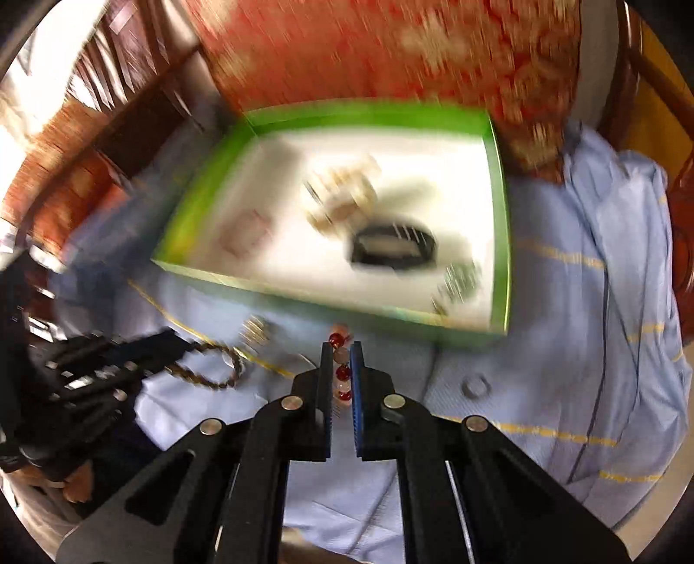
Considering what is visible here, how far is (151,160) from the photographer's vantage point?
0.301 m

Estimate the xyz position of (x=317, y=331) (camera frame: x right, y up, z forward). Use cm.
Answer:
(-2.3, -4.4, 24.2)

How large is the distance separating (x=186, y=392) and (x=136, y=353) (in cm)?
12.0

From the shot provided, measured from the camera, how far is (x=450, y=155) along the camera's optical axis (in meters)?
0.284

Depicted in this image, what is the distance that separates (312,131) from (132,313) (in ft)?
1.252

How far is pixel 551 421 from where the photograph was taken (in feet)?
0.498

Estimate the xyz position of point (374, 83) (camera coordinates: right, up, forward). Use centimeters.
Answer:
(3.6, 23.1, 24.5)

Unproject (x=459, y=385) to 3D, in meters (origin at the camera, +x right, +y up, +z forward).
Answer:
(0.096, -0.083, 0.191)

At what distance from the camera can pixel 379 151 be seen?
313 millimetres

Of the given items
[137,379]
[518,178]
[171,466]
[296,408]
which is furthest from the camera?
[518,178]

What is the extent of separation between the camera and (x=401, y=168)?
0.295 meters

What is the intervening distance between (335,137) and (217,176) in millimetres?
174

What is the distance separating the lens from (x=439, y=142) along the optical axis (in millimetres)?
286

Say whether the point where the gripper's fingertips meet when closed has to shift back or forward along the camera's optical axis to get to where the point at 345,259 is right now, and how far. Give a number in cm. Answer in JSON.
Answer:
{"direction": "forward", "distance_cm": 13.1}

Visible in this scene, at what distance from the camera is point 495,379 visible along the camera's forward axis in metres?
0.186

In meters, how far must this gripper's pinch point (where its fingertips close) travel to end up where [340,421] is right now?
0.097

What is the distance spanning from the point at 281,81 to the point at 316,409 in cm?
36.2

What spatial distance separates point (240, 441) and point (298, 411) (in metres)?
0.020

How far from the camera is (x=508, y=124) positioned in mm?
230

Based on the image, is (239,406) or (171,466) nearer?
(171,466)

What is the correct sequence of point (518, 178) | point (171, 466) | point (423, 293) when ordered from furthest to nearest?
point (518, 178)
point (423, 293)
point (171, 466)

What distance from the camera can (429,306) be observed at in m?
0.219

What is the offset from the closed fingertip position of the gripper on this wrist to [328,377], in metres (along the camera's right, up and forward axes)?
(-0.006, 0.001, -0.035)

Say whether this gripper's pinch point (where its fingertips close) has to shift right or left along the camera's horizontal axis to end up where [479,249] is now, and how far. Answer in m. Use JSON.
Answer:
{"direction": "right", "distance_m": 0.128}

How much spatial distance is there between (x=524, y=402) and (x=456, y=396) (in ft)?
0.209

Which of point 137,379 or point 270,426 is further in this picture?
point 137,379

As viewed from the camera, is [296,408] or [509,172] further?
[509,172]
